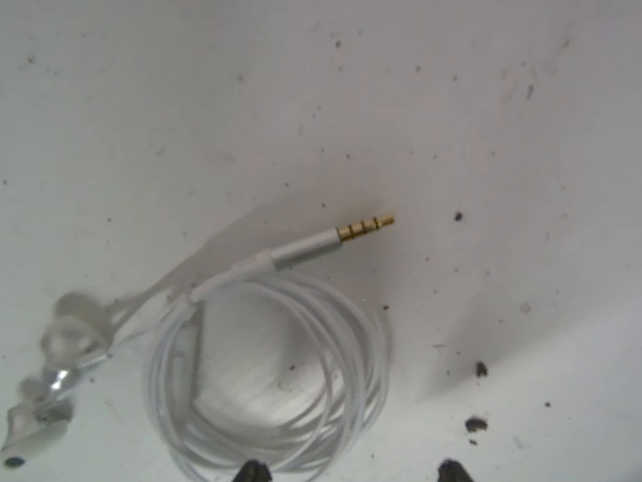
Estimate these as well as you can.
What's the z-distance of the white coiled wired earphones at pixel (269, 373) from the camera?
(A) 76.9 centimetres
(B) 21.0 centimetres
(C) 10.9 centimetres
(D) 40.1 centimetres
C
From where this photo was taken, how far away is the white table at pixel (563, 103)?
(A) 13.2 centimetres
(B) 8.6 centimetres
B
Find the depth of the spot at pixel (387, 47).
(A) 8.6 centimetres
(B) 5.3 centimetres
A
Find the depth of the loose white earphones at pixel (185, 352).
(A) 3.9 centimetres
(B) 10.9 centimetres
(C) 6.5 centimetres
B
